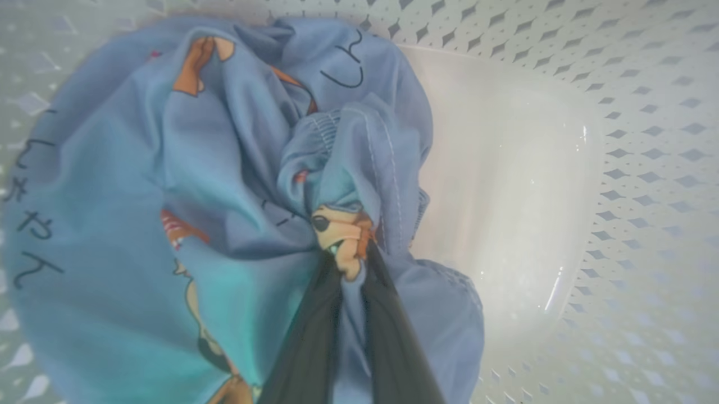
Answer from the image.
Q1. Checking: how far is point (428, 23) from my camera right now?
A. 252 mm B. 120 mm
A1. B

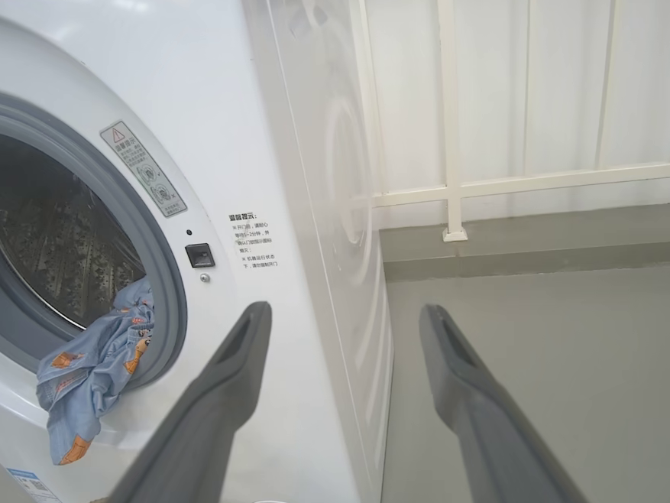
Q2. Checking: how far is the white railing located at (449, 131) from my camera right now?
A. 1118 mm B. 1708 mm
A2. A

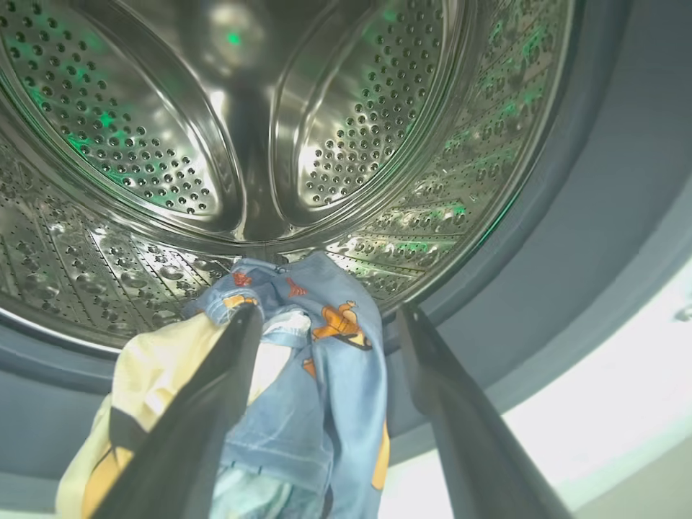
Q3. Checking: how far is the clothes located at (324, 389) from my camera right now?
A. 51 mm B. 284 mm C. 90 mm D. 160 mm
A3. D

